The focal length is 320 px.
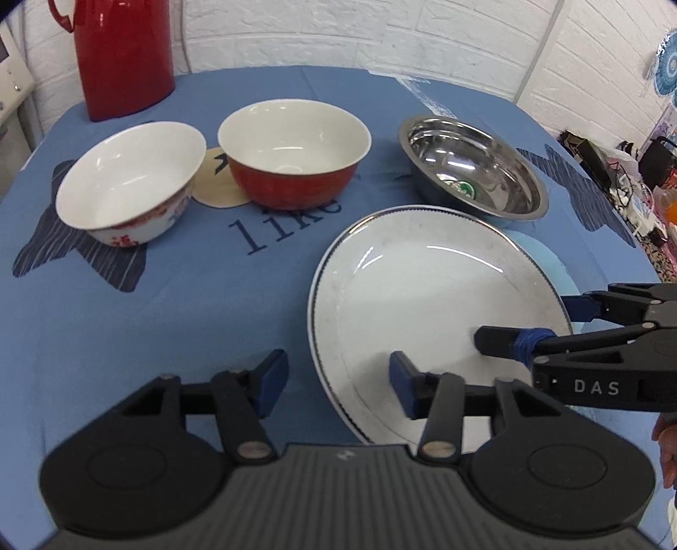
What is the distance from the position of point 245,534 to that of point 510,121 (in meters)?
0.604

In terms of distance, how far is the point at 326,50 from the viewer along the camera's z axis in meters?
0.405

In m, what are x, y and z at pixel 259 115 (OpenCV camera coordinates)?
(-0.072, -0.131, 0.217)

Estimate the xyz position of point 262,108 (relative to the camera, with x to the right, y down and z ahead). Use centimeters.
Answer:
(-7.0, -13.8, 21.8)

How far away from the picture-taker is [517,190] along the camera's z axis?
0.262 meters

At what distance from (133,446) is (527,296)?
0.766ft

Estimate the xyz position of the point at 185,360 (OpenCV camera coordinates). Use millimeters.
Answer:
(-91, 43, 154)

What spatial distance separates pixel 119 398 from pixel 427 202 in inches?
10.28

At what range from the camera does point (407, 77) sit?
45.9 cm

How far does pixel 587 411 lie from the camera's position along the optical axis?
0.177m

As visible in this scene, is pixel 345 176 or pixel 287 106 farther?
pixel 287 106

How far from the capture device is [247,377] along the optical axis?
0.100 meters

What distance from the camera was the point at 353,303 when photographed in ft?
0.583

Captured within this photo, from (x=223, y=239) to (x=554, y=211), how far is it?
1.140 ft

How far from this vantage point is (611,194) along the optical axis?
22.46 inches

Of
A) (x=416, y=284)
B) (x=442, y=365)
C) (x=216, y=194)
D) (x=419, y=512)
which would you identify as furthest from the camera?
(x=216, y=194)

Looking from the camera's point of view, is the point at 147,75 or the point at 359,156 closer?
the point at 359,156

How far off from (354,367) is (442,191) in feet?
0.448

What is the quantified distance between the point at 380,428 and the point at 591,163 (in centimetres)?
85.1

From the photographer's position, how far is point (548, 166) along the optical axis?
382mm

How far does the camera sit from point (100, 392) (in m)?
0.129

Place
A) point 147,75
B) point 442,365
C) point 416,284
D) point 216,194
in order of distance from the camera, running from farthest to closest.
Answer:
point 147,75 > point 216,194 > point 416,284 > point 442,365

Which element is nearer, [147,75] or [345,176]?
[345,176]
